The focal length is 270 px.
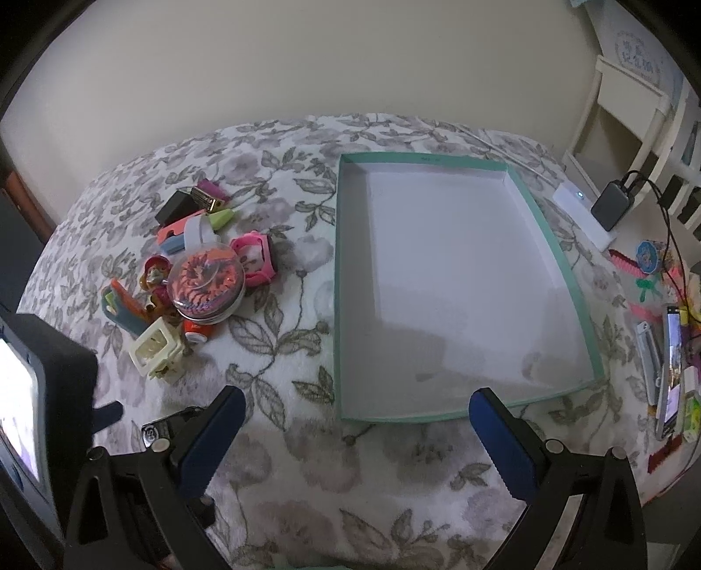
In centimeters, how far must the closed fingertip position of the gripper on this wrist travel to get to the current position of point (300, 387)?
8.4

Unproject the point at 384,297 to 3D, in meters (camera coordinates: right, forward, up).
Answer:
(0.025, 0.229, 0.010)

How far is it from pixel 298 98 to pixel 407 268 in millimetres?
436

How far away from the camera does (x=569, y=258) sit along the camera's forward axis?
248 millimetres

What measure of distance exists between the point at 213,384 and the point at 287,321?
8.6cm

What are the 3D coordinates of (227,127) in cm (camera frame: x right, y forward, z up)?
(-27.5, 43.6, 39.0)

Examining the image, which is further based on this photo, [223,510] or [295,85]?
[295,85]

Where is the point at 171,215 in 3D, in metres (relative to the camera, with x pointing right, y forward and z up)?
(-0.236, 0.272, 0.120)

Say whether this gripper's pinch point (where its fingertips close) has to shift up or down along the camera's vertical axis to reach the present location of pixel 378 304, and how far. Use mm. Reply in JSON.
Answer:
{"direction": "up", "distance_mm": 41}

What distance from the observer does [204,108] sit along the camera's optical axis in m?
0.401

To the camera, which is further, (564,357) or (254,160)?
(254,160)

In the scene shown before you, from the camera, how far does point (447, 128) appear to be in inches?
15.21

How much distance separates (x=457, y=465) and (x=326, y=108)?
58.1cm

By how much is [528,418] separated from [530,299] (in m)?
0.113

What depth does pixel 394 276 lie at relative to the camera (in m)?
0.238

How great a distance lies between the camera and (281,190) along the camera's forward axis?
308 millimetres

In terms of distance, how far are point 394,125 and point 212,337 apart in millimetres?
430

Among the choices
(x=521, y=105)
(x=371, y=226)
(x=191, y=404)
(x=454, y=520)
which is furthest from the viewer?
(x=521, y=105)

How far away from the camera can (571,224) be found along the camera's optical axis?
276 mm

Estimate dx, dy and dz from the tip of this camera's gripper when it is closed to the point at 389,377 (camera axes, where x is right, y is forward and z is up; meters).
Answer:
(0.025, 0.068, -0.015)

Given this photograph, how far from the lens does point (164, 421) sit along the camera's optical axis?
0.159m

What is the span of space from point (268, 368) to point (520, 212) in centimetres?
33.4

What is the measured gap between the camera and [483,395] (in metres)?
0.095

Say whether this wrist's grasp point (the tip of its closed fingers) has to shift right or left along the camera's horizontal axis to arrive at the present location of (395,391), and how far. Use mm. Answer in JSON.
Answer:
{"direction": "right", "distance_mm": 29}

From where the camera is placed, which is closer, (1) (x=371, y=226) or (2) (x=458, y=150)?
(1) (x=371, y=226)

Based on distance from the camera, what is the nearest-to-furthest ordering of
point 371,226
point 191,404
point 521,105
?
point 191,404 < point 371,226 < point 521,105

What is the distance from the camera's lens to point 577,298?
19.5 centimetres
